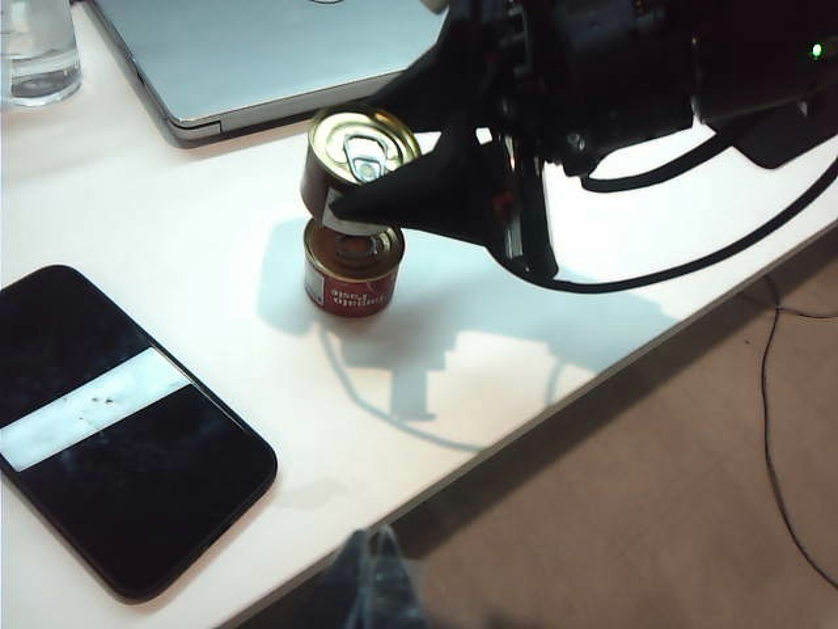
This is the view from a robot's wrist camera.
how far forward must the claw go to be level with the phone seen at (132, 459)
In cm, please. Leave out the unit.
13

How far do I need to slide sideways to line up with the phone seen at (132, 459) (cm)?
left: 12

